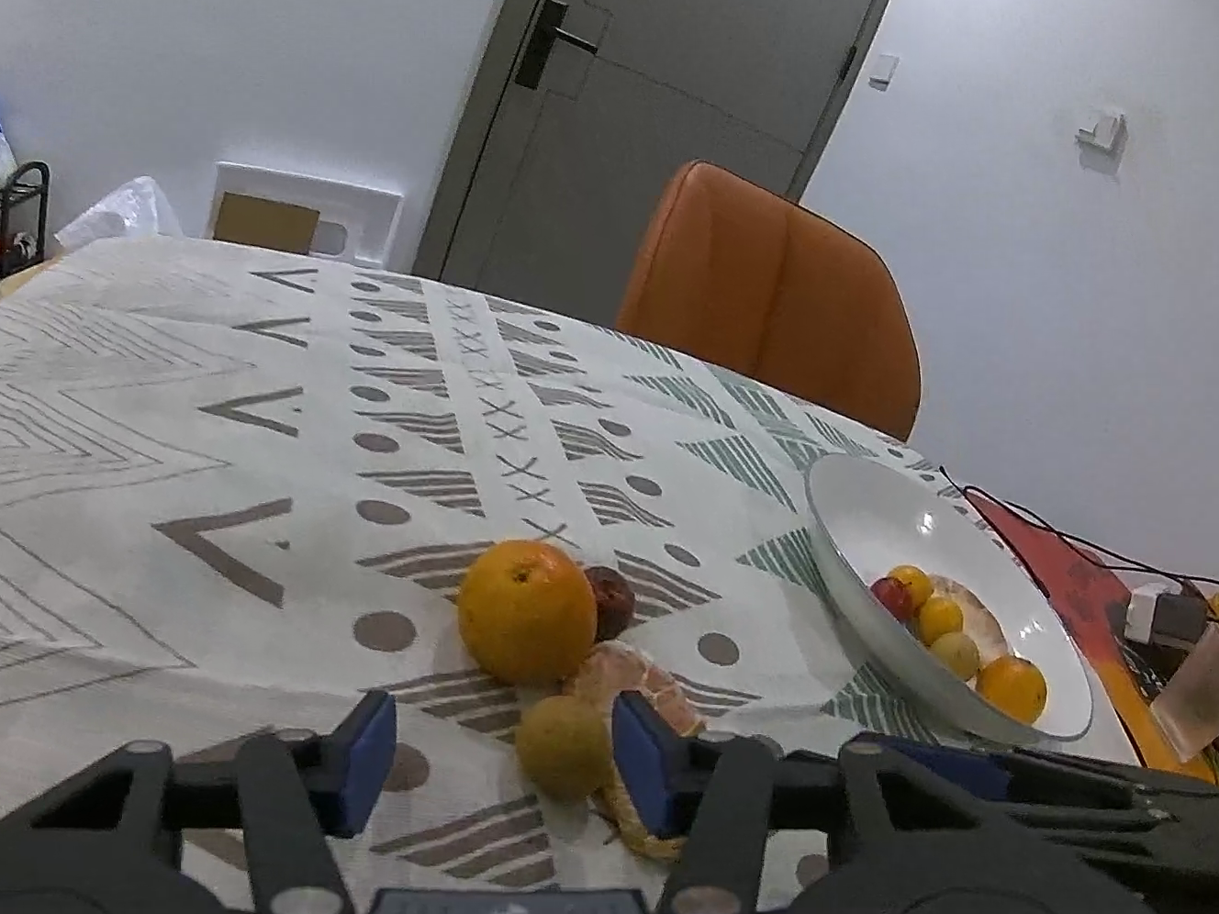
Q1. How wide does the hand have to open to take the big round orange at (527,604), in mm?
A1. I'd put it at 40 mm.

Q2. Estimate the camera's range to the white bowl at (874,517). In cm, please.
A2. 35.4 cm from the camera.

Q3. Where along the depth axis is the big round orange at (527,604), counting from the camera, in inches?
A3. Depth: 7.4 in.

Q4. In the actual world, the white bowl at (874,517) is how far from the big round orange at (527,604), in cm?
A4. That's roughly 26.6 cm.

